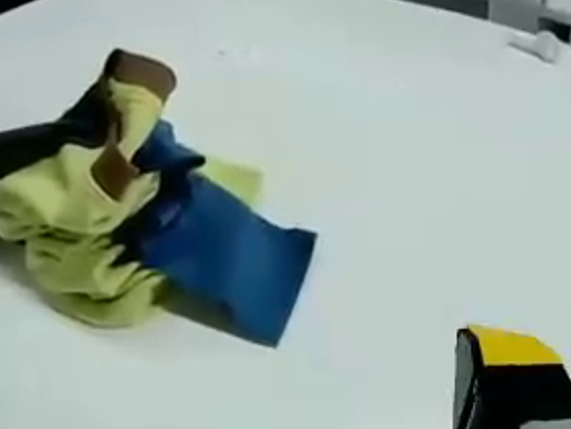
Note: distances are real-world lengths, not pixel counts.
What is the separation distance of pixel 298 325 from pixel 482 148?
0.306 m

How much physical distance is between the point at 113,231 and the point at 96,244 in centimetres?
1.4

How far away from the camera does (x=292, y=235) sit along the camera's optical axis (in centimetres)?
28.9

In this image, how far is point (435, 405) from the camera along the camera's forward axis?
21.2cm

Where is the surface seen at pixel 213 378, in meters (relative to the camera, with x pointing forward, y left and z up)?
(0.210, 0.033, -0.086)

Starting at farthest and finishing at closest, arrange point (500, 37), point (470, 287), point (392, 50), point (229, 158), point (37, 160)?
1. point (500, 37)
2. point (392, 50)
3. point (229, 158)
4. point (470, 287)
5. point (37, 160)

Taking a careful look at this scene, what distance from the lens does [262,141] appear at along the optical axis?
0.388 m

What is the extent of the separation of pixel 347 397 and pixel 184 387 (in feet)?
0.273

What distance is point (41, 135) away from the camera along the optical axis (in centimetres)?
22.8

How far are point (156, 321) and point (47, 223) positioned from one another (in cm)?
8.1

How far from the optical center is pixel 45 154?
0.755ft

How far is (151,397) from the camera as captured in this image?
195mm

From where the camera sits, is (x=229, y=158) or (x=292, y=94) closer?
(x=229, y=158)

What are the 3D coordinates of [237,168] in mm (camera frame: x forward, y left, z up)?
(336, 37, 36)

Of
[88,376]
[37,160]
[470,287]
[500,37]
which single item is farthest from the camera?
[500,37]

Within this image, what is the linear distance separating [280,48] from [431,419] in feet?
1.723

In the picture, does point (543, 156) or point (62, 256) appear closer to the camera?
point (62, 256)

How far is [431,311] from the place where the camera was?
263 mm

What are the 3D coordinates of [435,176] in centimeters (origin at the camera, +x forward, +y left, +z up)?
(38.1, -13.9, 3.0)

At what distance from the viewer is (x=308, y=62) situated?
21.86 inches

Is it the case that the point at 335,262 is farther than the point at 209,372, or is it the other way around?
the point at 335,262

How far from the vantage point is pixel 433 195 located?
0.358 metres

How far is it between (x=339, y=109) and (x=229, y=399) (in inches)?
13.34
